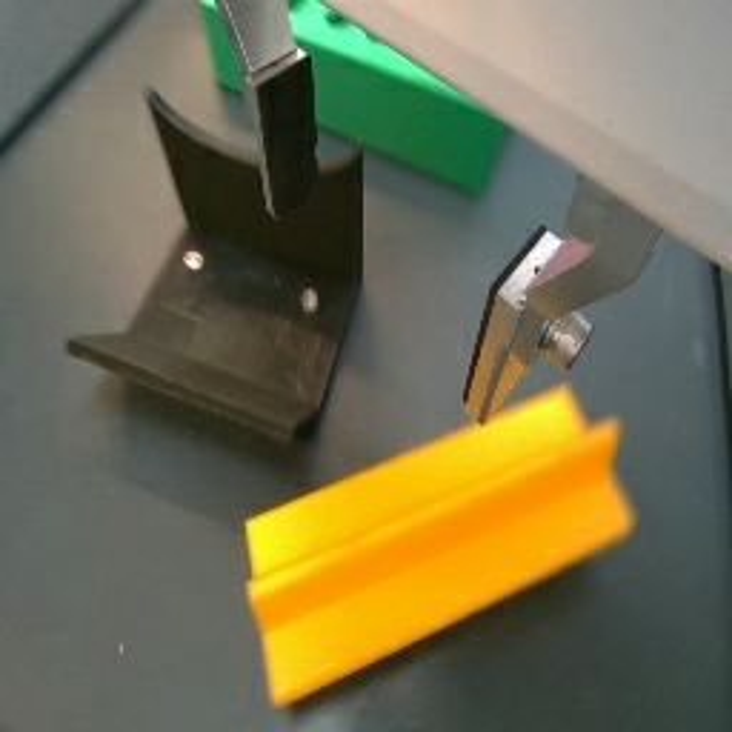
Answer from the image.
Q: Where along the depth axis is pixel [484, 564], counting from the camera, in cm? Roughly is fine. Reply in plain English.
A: 17 cm from the camera.
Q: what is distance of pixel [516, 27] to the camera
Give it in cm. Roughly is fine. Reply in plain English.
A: Close to 6 cm.
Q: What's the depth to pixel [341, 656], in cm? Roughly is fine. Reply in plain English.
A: About 16 cm from the camera.
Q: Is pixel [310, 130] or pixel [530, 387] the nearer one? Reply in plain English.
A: Closer: pixel [310, 130]
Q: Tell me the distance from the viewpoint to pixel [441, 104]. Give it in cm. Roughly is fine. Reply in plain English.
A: 28 cm.
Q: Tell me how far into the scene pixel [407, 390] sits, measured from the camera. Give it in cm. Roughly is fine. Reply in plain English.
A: About 25 cm.
